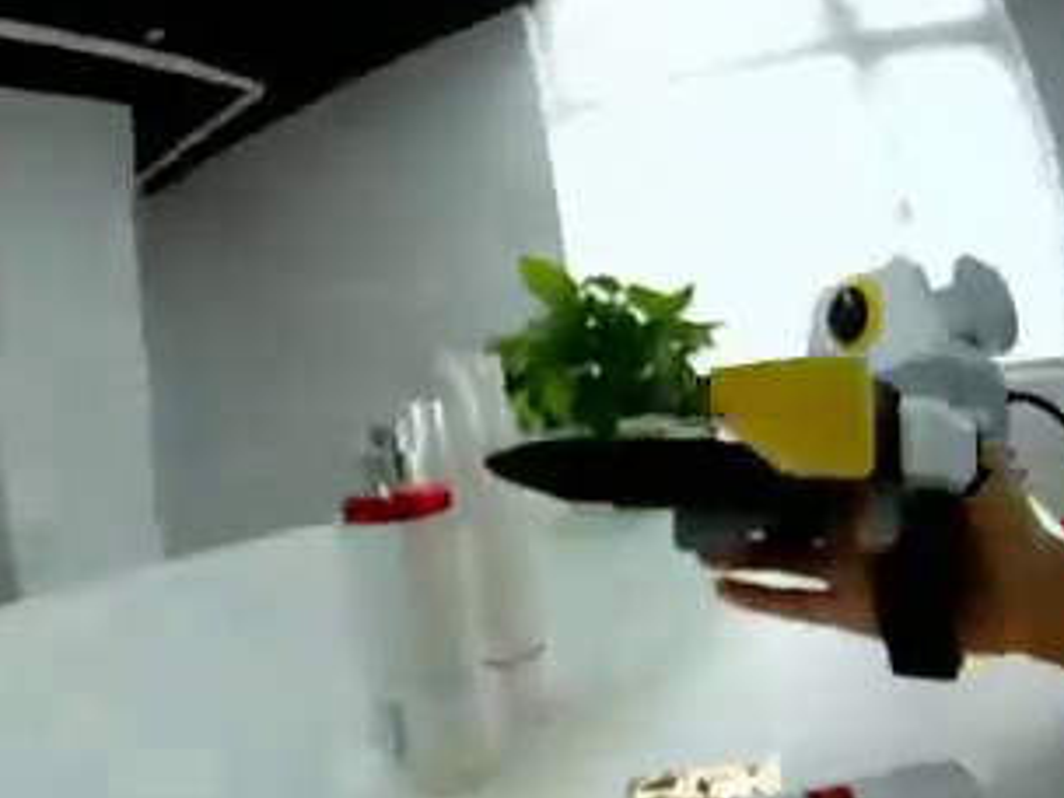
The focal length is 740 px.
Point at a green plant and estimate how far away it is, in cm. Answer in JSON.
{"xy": [603, 362], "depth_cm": 94.1}
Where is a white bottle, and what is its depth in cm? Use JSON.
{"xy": [432, 712], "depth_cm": 29.9}
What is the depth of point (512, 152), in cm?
248.9
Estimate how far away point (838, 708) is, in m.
0.313
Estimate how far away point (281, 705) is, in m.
0.437
